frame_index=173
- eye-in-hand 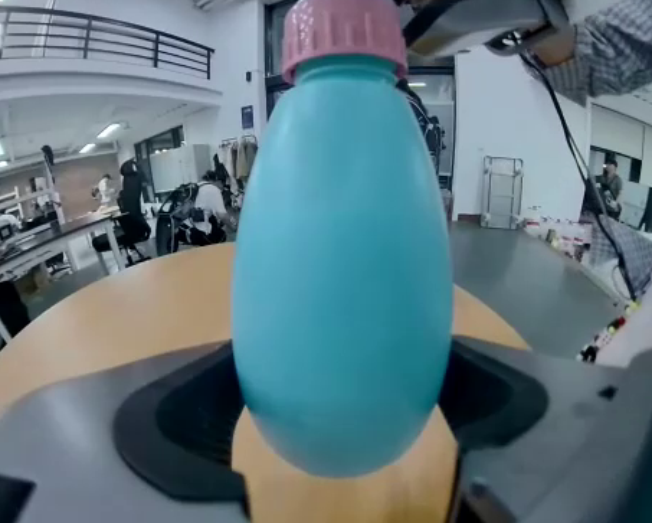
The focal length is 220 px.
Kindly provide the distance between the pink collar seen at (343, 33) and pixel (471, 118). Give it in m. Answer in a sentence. It's about 4.10 m.
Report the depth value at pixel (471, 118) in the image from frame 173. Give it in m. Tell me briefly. 2.61 m.
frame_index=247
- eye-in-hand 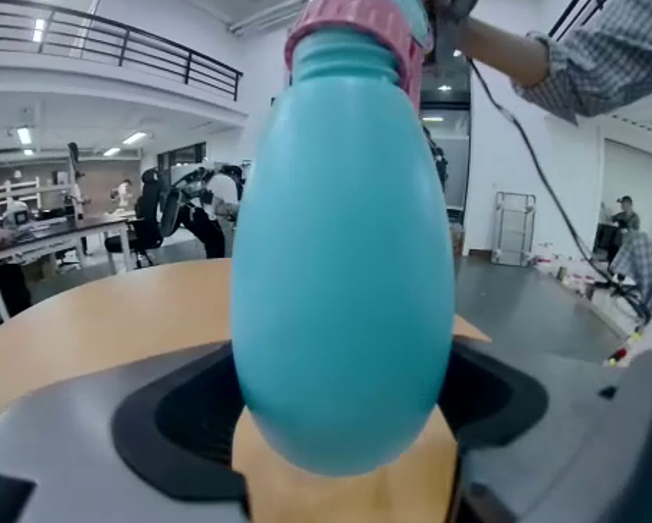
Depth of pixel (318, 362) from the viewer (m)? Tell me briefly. Approximately 0.07 m.
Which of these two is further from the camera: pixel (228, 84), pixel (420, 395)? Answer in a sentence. Pixel (228, 84) is deeper.
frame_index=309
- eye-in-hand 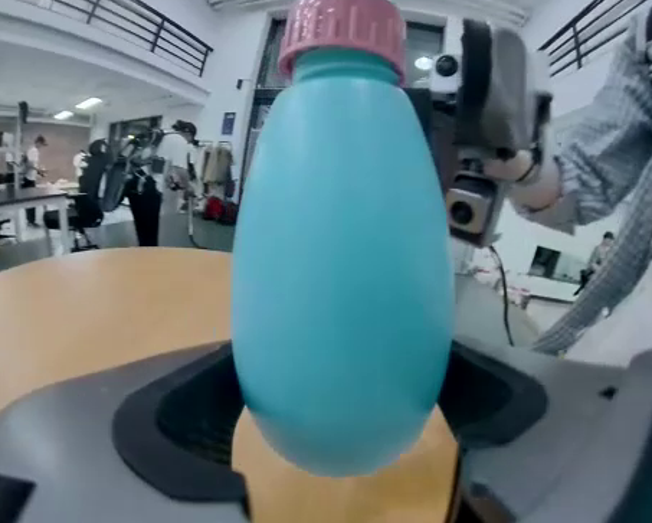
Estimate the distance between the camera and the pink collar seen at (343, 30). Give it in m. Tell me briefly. About 0.04 m from the camera.
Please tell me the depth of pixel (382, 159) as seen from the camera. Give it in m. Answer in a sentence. That's 0.05 m.
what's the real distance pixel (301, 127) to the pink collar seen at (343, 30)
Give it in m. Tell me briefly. Estimated: 0.03 m.
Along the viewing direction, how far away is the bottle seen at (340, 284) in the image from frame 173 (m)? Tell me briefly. Around 0.05 m.
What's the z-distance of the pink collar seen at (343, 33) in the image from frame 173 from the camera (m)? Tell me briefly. Estimated at 0.04 m.
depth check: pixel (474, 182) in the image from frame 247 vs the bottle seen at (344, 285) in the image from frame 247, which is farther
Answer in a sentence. Pixel (474, 182) in the image from frame 247 sits farther back.
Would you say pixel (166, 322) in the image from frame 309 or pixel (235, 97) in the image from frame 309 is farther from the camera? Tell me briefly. Looks like pixel (235, 97) in the image from frame 309.
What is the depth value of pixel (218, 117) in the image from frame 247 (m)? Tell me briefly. 4.04 m, roughly.
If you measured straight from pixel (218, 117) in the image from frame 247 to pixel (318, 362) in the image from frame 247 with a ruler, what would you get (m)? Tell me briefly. About 5.72 m, straight-line.
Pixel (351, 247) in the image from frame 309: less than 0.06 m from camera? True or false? True
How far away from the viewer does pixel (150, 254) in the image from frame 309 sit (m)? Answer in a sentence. The camera is 0.58 m from pixel (150, 254) in the image from frame 309.
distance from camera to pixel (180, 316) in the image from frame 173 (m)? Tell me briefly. About 0.38 m from the camera.
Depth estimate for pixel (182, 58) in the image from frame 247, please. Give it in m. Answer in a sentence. The camera is 2.81 m from pixel (182, 58) in the image from frame 247.
